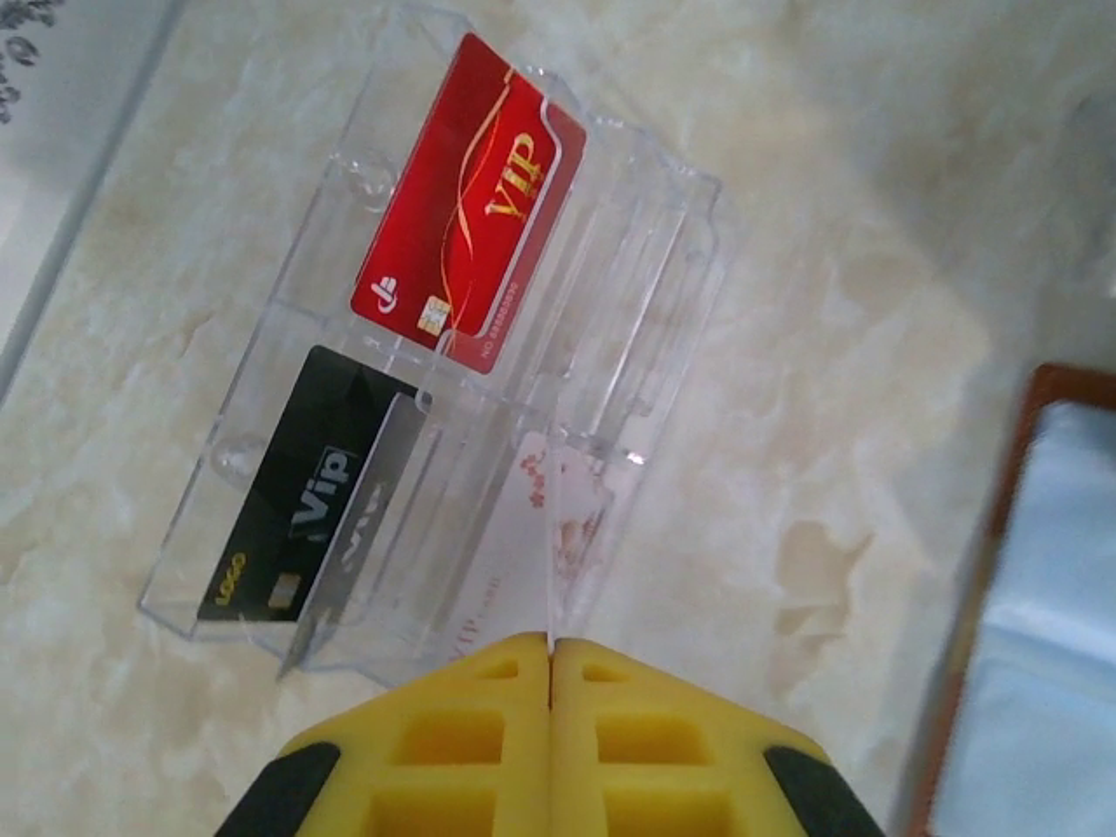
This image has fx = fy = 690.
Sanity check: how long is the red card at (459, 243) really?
89 millimeters
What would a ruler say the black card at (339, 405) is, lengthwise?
83 millimeters
